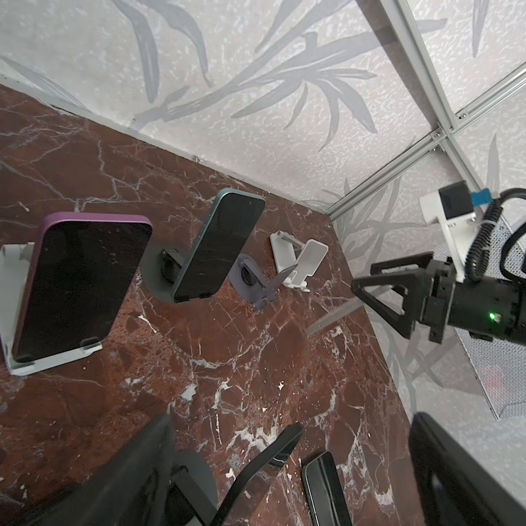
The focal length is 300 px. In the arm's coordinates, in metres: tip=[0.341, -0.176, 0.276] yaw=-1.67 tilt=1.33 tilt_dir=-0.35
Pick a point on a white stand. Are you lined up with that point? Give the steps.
White stand: at (5, 291)
Spot straight below the gripper: (47, 511)
Offset right in the image ≈ -0.104 m
Offset up in the image ≈ 0.137 m
Image right, in the arm's axes = (cos(yaw), sin(yaw)) = (cos(-1.67), sin(-1.67)) = (-0.099, -0.995)
Image up, in the arm's axes = (-sin(yaw), cos(yaw)) = (0.995, -0.099)
Move = offset right × image right + offset up × image up = -0.104 × (-0.099, -0.995) + 0.137 × (0.995, -0.099) = (0.147, 0.090) m
New position = tip + move = (0.341, -0.176) + (0.147, 0.090) = (0.488, -0.086) m
Distance to move = √(0.147² + 0.090²) = 0.172 m
Lined up (within 0.02 m)? 0.172 ≥ 0.02, so no
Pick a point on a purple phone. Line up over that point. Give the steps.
Purple phone: at (78, 291)
Spot straight below the gripper: (47, 511)
Offset right in the image ≈ -0.061 m (measured parallel to the ground, though from here the point appears right of the landing spot)
Offset up in the image ≈ 0.115 m
Image right, in the arm's axes = (cos(yaw), sin(yaw)) = (cos(-1.67), sin(-1.67)) = (-0.099, -0.995)
Image up, in the arm's axes = (-sin(yaw), cos(yaw)) = (0.995, -0.099)
Move = offset right × image right + offset up × image up = -0.061 × (-0.099, -0.995) + 0.115 × (0.995, -0.099) = (0.120, 0.049) m
New position = tip + move = (0.341, -0.176) + (0.120, 0.049) = (0.461, -0.127) m
Distance to move = √(0.120² + 0.049²) = 0.130 m
Lined up before moving (within 0.02 m)? 0.130 ≥ 0.02, so no
